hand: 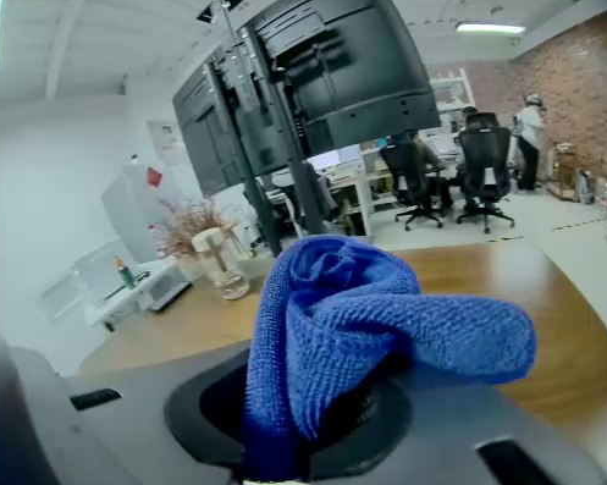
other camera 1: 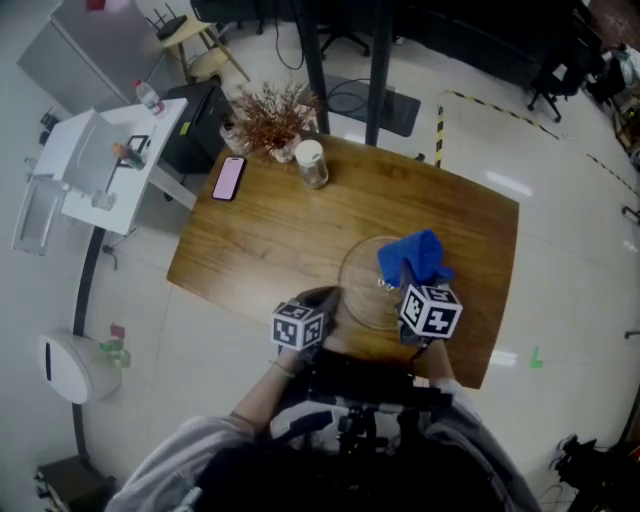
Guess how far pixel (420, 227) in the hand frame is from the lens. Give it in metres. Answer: 1.970 m
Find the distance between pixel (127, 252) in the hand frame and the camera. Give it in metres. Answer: 0.773 m
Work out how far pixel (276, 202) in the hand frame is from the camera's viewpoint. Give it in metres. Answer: 2.879 m
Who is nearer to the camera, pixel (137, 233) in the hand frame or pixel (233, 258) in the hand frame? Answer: pixel (233, 258) in the hand frame
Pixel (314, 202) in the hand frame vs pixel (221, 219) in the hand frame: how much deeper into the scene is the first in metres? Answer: 0.149 m
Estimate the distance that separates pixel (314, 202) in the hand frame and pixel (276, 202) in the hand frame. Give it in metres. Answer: 2.384 m
